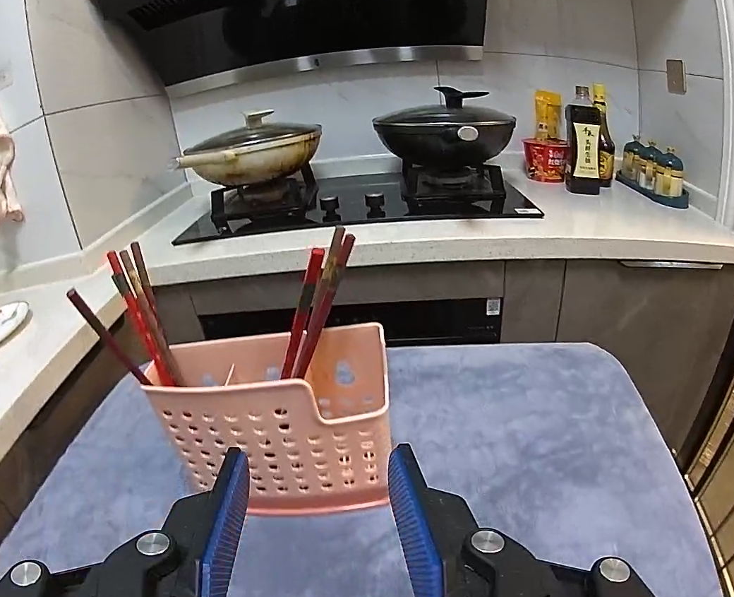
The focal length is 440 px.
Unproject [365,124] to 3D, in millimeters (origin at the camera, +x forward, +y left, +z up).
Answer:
(1190, -4, 500)

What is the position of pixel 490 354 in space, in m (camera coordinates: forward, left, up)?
(0.522, -0.153, -0.066)

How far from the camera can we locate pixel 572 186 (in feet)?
3.172

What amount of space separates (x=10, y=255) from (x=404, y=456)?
105.0 centimetres

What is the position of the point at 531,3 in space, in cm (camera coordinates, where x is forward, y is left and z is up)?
(99.0, -49.5, 86.0)

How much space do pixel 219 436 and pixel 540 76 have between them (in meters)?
1.262

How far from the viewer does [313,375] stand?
0.343 metres

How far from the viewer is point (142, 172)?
39.60 inches

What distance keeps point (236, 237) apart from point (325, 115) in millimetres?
548

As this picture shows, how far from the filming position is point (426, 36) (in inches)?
39.04

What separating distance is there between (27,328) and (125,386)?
25.8cm

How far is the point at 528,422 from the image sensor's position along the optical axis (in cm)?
41.2

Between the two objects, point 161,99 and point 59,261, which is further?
point 161,99

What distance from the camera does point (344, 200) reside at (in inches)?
38.26

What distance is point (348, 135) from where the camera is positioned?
47.49 inches

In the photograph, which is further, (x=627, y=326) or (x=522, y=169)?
(x=522, y=169)

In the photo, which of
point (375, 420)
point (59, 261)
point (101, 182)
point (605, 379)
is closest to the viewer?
point (375, 420)

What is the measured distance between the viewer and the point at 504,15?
1.015 metres

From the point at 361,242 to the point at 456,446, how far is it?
42.4cm

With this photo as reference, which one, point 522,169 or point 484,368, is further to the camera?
point 522,169

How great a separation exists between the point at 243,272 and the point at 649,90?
4.151 ft

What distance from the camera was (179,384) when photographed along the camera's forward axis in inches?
13.03

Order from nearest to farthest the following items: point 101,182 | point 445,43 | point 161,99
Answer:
point 101,182, point 445,43, point 161,99
